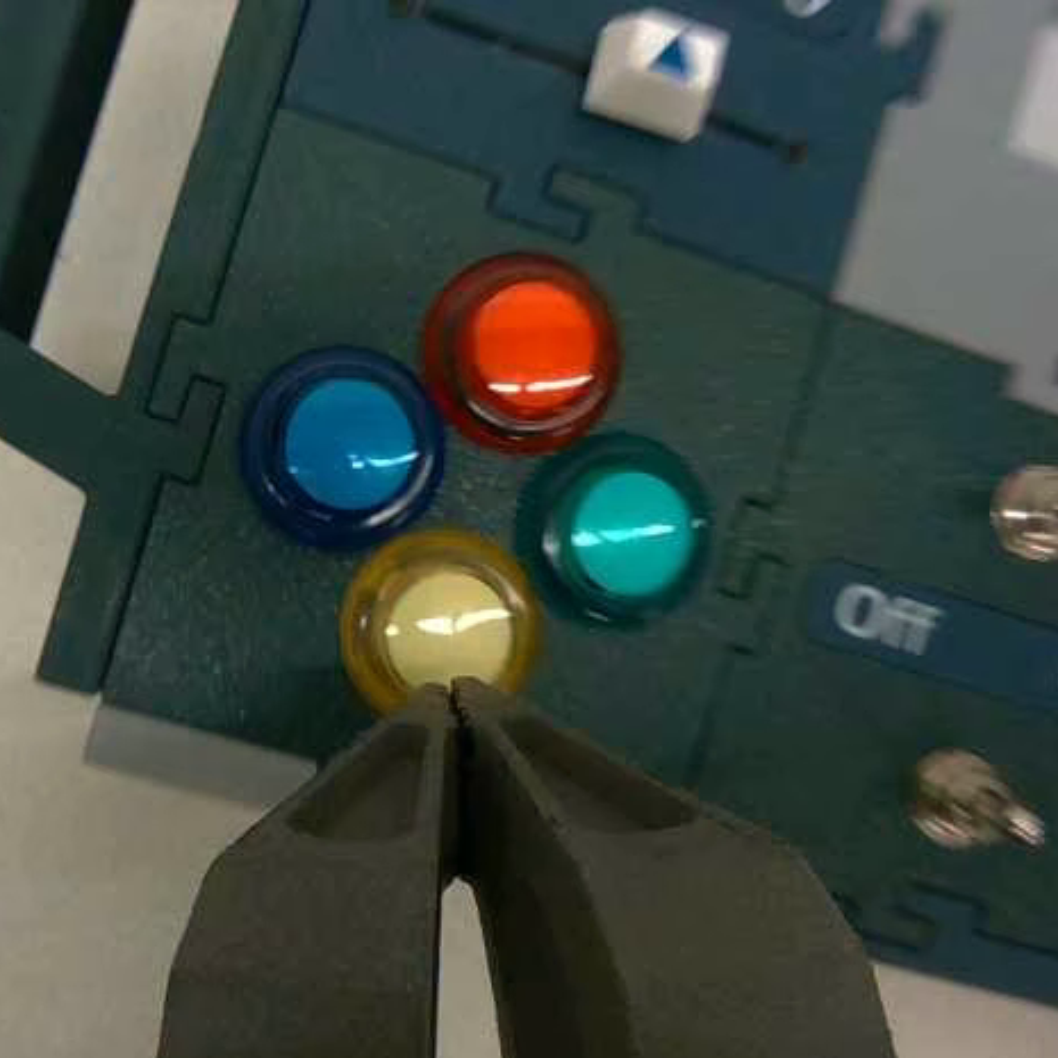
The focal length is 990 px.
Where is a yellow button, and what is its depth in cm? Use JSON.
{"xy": [444, 631], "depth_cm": 15.4}
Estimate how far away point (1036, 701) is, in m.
0.179
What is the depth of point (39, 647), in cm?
16.1
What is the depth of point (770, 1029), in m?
0.069
